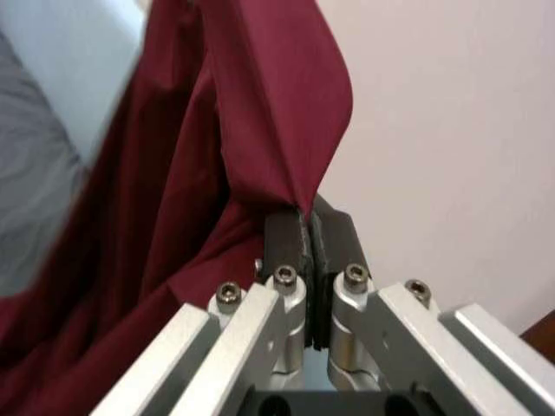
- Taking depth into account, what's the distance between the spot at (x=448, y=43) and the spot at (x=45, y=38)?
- 112.6 cm.
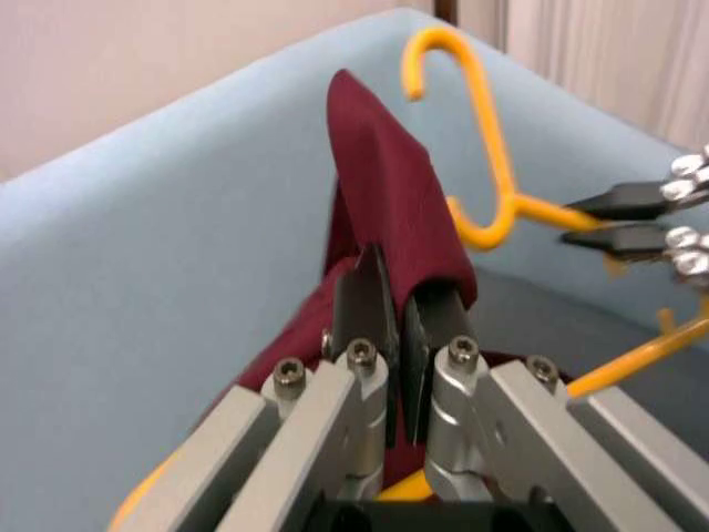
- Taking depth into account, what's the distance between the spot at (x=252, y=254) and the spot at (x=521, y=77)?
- 44.3 cm.
